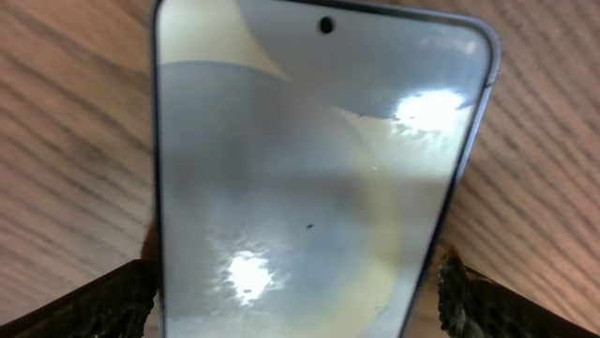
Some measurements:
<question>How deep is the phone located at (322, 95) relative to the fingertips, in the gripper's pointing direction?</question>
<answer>0.5cm along the approach axis.</answer>
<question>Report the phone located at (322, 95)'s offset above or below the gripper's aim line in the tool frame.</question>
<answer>Move the gripper 5.5cm up.</answer>
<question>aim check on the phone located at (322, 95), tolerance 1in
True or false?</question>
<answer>False.</answer>
